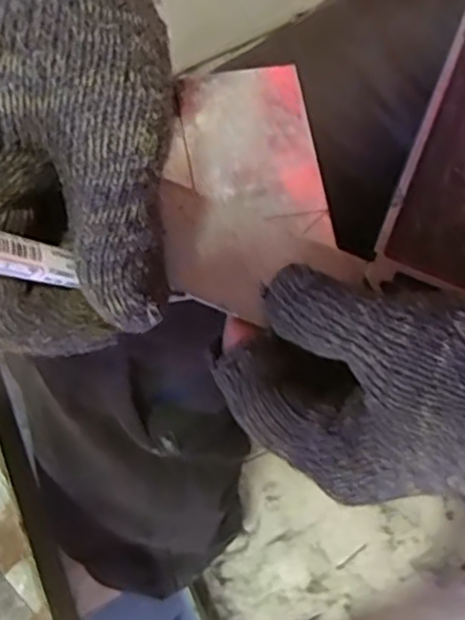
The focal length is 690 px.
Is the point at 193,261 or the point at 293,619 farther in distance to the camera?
the point at 293,619

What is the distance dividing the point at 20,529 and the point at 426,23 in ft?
1.047

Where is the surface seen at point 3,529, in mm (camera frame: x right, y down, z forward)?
(-119, 114, 349)

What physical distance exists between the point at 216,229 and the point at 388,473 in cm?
11.9

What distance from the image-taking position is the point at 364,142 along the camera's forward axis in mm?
309

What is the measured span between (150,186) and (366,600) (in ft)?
2.455

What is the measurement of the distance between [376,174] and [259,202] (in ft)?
0.187

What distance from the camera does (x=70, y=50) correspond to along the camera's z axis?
7.17 inches

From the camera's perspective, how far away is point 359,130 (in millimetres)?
309

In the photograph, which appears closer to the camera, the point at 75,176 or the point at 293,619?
the point at 75,176

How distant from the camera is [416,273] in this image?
0.280 m

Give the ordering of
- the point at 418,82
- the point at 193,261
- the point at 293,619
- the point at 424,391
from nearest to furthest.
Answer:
1. the point at 424,391
2. the point at 193,261
3. the point at 418,82
4. the point at 293,619

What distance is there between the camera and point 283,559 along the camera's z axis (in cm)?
84.5

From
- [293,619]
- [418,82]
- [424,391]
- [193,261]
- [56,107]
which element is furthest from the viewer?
[293,619]

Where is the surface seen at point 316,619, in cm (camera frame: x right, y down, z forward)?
(10.0, 37.1, 81.1)

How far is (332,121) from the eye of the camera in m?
0.308

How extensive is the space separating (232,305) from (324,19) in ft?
0.495

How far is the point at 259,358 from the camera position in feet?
0.858

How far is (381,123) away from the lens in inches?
12.22

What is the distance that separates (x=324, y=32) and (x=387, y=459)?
0.657 ft

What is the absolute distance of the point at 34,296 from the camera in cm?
20.1

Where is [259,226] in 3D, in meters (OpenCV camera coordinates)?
(0.011, -0.035, 0.287)
